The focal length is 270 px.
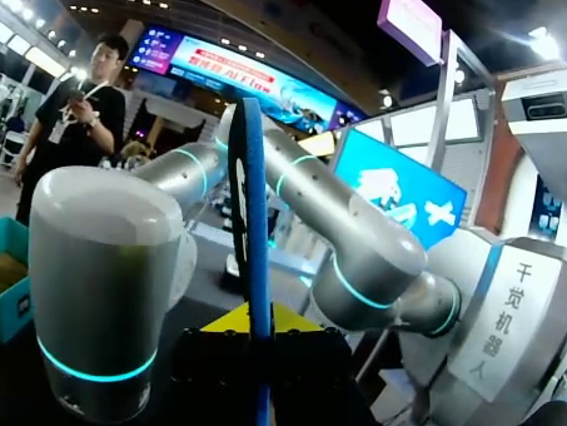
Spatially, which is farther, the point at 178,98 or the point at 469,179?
the point at 178,98

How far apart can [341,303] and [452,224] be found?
1701 mm

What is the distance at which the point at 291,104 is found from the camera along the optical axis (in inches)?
252.98

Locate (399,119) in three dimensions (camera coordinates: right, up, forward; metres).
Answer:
(1.729, 1.339, 3.454)

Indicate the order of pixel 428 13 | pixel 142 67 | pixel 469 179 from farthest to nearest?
pixel 142 67
pixel 469 179
pixel 428 13

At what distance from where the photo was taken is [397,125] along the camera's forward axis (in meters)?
3.555

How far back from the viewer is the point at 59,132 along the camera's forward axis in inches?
37.01

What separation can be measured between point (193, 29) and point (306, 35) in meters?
3.175

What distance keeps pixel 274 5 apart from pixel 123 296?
5.906 m

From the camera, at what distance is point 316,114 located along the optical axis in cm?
650.1

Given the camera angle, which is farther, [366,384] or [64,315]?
[366,384]

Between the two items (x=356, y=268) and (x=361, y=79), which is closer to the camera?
(x=356, y=268)

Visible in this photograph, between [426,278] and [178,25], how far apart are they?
25.313 feet

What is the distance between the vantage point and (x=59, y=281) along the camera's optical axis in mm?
86

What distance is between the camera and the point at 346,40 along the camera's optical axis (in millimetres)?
4817

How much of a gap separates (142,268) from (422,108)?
3.623 metres

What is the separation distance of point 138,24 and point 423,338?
8.348 m

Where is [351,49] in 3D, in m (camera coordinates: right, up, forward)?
(1.563, 3.575, 4.928)

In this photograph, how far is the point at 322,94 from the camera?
21.040 feet

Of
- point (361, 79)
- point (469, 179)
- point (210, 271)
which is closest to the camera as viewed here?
point (469, 179)

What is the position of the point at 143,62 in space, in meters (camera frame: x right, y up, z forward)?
(-3.744, 4.081, 5.588)

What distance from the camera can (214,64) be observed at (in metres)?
5.931

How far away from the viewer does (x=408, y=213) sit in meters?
1.598
